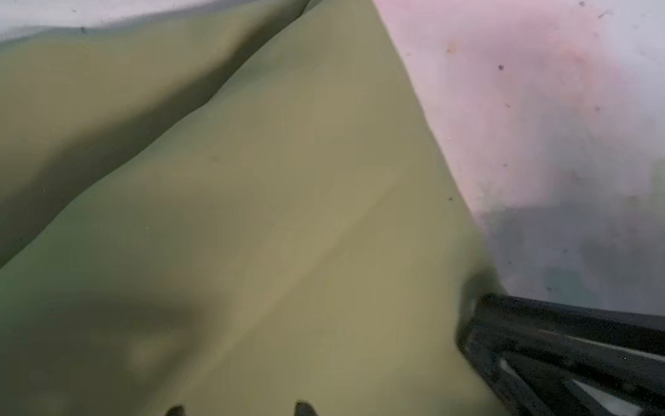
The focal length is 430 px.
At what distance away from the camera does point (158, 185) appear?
0.126 metres

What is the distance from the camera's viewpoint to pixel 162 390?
123 millimetres

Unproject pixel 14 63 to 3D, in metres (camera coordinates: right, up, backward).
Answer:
(-0.105, 0.044, -0.120)

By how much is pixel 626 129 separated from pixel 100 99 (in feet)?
0.966

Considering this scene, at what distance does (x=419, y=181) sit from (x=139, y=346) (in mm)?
125

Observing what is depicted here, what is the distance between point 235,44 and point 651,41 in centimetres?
29.5

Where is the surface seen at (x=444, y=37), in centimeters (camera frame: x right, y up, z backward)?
(5.4, 8.1, -22.6)

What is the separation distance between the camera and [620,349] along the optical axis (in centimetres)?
16.0

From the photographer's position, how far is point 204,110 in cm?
13.9

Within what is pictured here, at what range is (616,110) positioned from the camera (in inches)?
11.41

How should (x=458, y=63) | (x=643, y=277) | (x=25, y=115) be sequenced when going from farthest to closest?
(x=643, y=277)
(x=458, y=63)
(x=25, y=115)

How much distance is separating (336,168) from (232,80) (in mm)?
49

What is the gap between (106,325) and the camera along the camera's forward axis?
115 millimetres

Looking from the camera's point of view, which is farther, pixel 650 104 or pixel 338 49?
pixel 650 104

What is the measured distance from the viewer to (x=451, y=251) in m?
0.197

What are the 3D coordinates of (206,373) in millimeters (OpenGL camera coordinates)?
(-40, -48, -133)

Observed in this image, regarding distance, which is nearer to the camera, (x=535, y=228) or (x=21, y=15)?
(x=21, y=15)

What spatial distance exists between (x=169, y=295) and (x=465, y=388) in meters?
0.122

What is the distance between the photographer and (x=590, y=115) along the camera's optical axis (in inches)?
10.89

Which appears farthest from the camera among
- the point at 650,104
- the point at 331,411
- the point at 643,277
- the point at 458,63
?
the point at 650,104

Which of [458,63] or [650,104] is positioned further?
[650,104]

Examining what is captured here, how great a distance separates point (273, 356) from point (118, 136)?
3.45 inches

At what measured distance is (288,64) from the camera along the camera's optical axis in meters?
0.155
